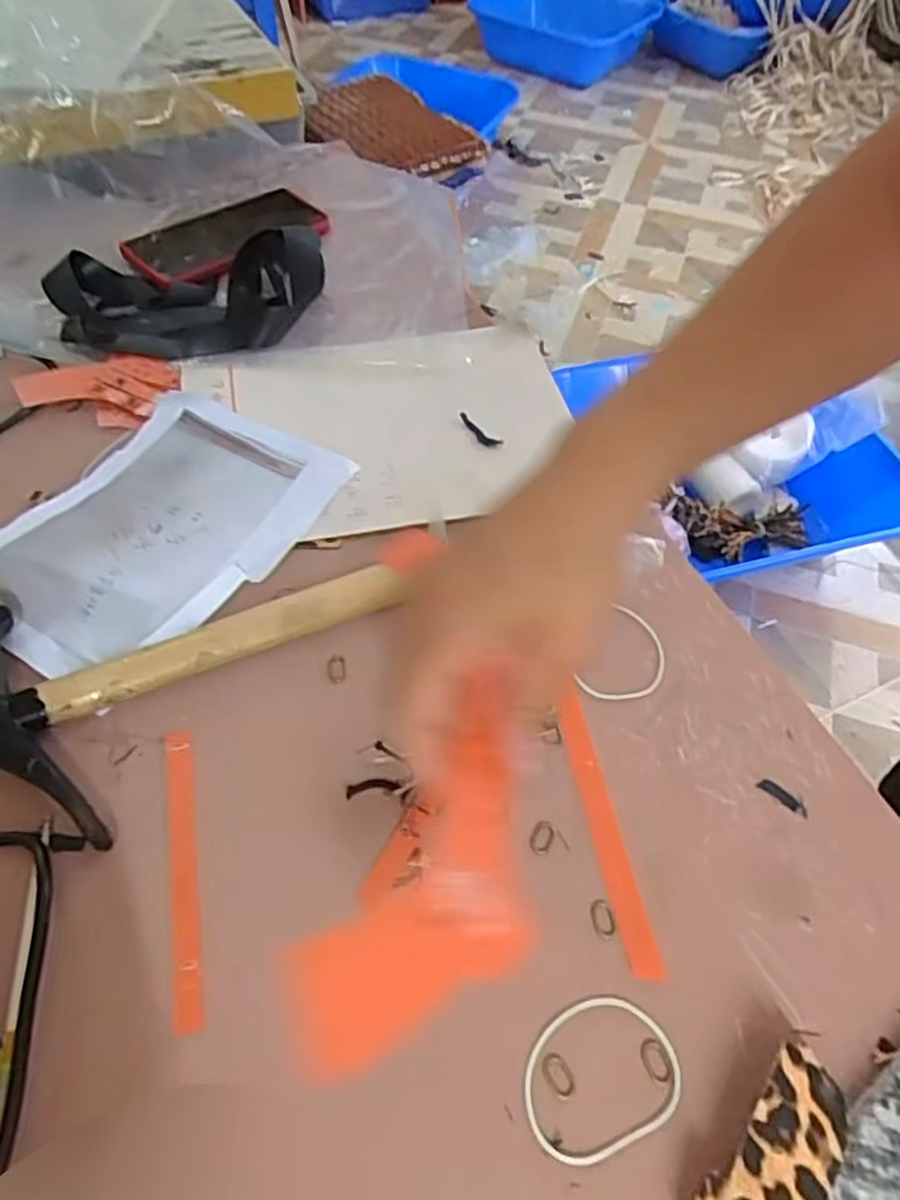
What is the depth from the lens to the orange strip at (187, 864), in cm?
33.0
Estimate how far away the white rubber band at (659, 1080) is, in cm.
29.2
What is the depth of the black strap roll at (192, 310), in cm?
55.7
